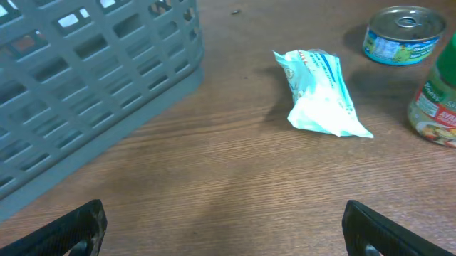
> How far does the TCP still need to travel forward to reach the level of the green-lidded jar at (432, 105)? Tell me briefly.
109 millimetres ahead.
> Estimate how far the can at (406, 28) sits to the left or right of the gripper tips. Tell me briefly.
Around 206 millimetres right.
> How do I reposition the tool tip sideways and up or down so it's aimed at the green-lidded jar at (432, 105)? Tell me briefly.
About 170 millimetres right and 9 millimetres up.
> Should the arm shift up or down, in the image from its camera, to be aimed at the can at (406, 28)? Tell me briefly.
Move the hand up.
